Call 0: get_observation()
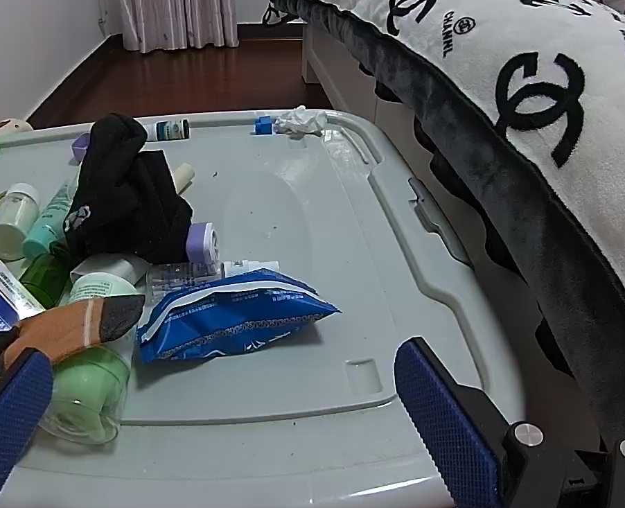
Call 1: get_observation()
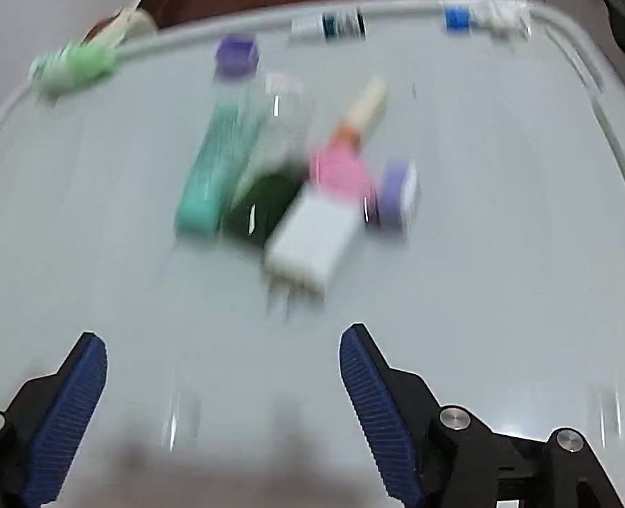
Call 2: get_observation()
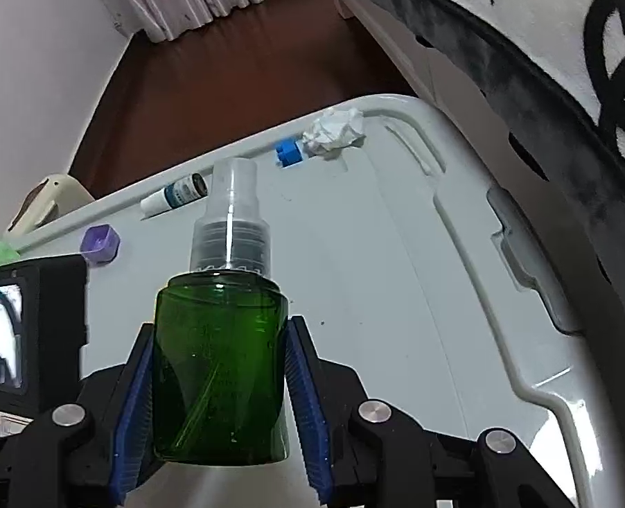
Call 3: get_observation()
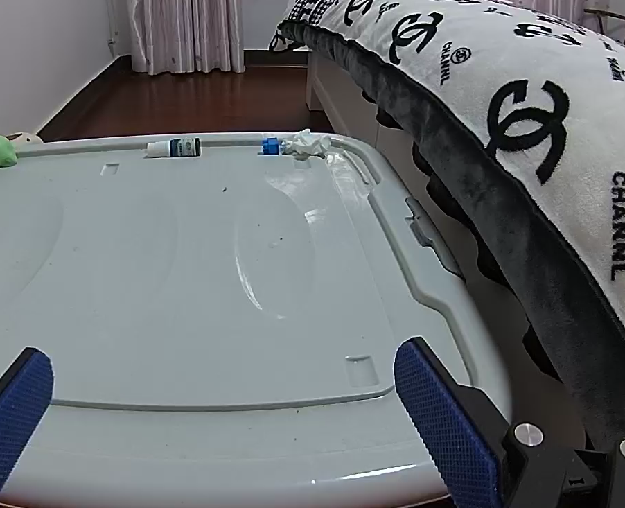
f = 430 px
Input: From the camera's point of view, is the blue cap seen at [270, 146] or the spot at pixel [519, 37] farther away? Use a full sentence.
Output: Comparing the spot at pixel [519, 37] with the blue cap seen at [270, 146], the object at greater depth is the blue cap seen at [270, 146].
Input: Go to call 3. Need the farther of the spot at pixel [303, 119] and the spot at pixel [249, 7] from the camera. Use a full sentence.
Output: Looking at the spot at pixel [303, 119] and the spot at pixel [249, 7], the one further back is the spot at pixel [249, 7].
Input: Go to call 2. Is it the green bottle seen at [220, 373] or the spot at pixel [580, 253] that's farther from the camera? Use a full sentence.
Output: Of the green bottle seen at [220, 373] and the spot at pixel [580, 253], the more distant from the viewpoint is the spot at pixel [580, 253].
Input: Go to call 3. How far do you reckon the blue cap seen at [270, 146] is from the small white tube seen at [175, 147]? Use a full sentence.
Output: Taking depth into account, the blue cap seen at [270, 146] and the small white tube seen at [175, 147] are 113 mm apart.
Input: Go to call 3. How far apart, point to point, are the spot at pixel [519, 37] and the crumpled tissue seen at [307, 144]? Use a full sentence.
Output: The crumpled tissue seen at [307, 144] lies at a distance from the spot at pixel [519, 37] of about 282 mm.
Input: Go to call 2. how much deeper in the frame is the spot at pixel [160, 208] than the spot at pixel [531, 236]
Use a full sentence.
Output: From the viewpoint, the spot at pixel [160, 208] is farther than the spot at pixel [531, 236] by approximately 130 mm.
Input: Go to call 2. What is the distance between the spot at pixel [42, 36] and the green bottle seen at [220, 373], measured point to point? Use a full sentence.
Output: The estimated distance from the green bottle seen at [220, 373] to the spot at pixel [42, 36] is 1514 mm.
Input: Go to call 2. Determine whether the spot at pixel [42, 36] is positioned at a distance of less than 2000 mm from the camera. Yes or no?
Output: Yes.
